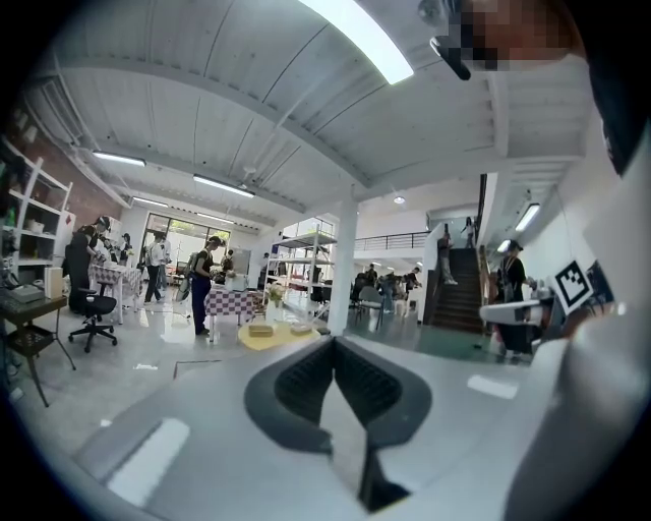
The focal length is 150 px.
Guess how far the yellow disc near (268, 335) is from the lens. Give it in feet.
3.1ft
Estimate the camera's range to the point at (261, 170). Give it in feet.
7.9ft
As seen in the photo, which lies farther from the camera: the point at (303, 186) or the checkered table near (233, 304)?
the point at (303, 186)
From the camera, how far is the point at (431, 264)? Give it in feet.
11.7ft
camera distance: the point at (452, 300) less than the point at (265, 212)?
yes
